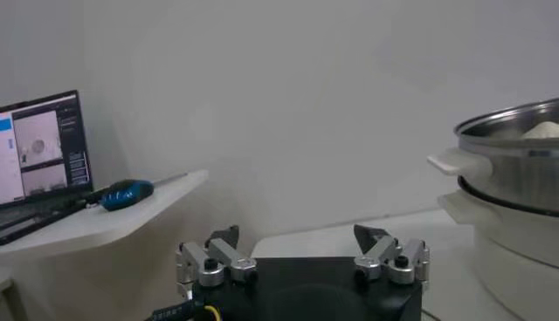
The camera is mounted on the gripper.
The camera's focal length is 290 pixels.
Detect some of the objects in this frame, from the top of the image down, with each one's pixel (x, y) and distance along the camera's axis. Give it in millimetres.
black laptop: [44, 166], 657 mm
white electric steamer pot: [508, 183], 287 mm
blue computer mouse: [123, 194], 433 mm

